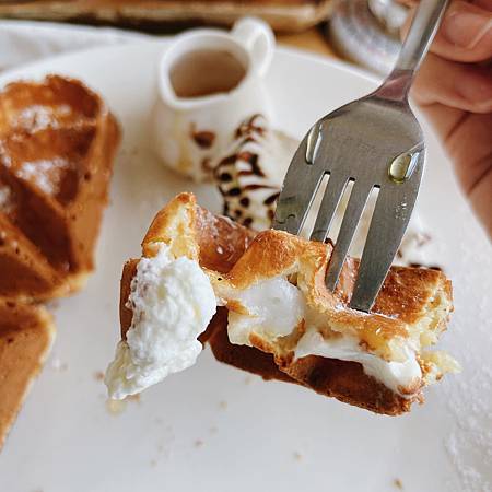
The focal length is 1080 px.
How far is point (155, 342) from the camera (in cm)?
18.4
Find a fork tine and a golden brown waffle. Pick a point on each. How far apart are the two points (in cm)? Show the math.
Fork tine: at (377, 237), depth ≈ 21.0 cm
Golden brown waffle: at (301, 259), depth ≈ 19.4 cm
Offset across the image ≈ 1.6 cm
Depth offset = 21.0 - 19.4 = 1.6 cm
Total distance = sqrt(offset across the image^2 + depth offset^2) = sqrt(1.6^2 + 1.6^2) = 2.3 cm
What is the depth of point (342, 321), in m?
0.191
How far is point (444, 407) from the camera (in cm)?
25.5
